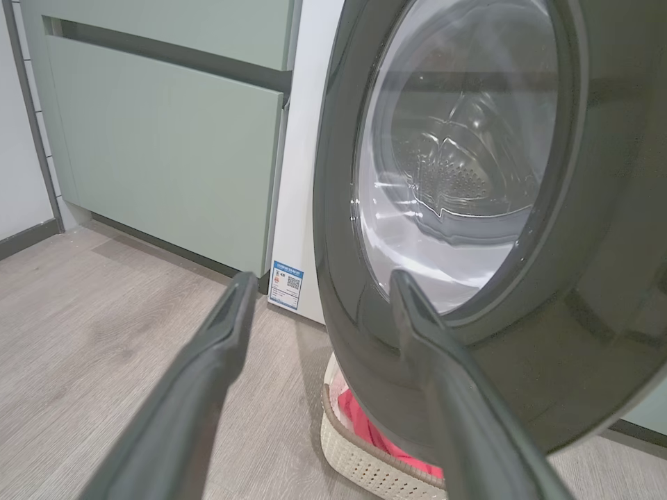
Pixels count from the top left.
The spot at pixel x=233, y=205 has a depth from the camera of 26 inches.
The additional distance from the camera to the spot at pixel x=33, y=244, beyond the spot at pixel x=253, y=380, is 8 inches.
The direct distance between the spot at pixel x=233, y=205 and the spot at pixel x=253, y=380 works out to 13 inches.
